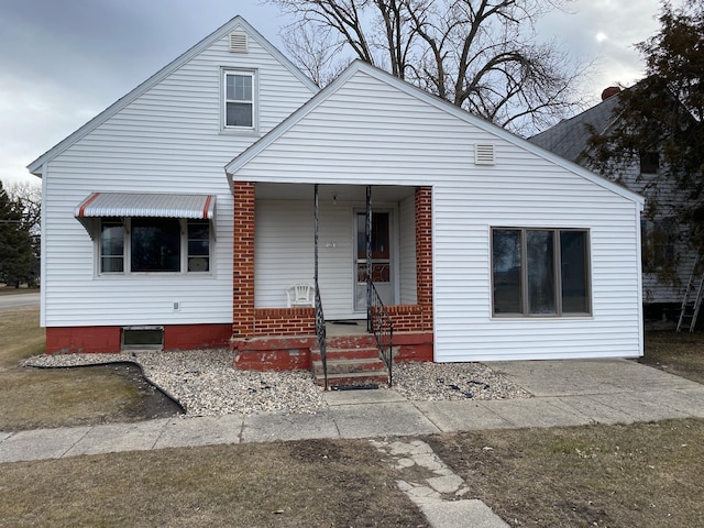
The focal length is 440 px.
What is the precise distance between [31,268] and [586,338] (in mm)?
55092

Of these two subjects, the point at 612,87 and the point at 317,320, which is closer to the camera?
the point at 317,320

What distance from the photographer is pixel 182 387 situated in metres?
6.14

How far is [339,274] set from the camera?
930 centimetres

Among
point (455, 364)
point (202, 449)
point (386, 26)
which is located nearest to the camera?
point (202, 449)

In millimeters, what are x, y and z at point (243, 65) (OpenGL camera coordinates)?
(-2316, 4244, -9391)

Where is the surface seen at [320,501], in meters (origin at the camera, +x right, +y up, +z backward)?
(-0.23, -1.71, -3.16)

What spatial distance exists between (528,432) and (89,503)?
3.96 metres

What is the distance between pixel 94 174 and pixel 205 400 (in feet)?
18.7

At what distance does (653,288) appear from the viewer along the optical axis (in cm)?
1290

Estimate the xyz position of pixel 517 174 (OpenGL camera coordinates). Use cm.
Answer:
(299, 162, -793)

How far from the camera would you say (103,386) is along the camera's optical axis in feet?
21.2

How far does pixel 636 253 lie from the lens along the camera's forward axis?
822cm

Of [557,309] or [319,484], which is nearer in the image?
[319,484]

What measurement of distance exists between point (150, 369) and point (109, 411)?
6.56 ft

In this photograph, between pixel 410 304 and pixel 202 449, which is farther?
pixel 410 304

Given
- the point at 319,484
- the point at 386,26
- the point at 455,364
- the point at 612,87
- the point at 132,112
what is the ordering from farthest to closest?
the point at 386,26, the point at 612,87, the point at 132,112, the point at 455,364, the point at 319,484

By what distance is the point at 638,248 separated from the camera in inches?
324

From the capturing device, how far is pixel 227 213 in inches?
357

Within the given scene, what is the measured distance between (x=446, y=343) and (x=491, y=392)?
163cm

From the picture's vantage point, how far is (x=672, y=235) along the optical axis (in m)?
12.0

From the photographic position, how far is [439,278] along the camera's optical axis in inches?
301

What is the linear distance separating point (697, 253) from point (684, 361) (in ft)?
18.5
